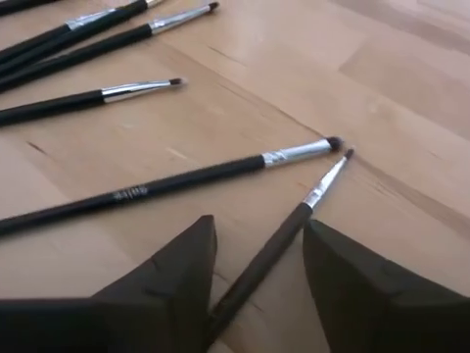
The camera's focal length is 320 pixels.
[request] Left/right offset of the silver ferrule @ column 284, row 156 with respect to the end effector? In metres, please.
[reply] Right 0.010 m.
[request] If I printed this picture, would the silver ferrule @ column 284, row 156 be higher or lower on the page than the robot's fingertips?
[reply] Higher.
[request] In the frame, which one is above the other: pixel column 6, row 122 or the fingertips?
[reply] Pixel column 6, row 122.
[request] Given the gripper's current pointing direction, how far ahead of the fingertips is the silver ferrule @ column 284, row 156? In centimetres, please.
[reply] Around 2.1 cm.
